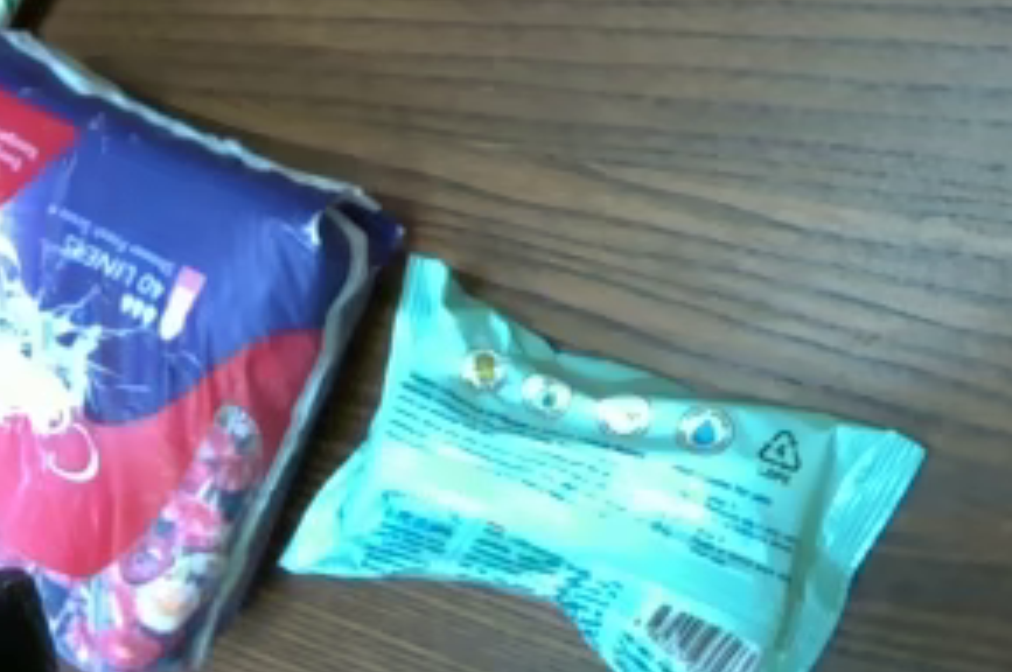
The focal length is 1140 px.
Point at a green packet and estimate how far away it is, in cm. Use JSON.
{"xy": [555, 481], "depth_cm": 25.5}
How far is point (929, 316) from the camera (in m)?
0.27
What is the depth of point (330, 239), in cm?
26.3
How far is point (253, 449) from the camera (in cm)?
26.1
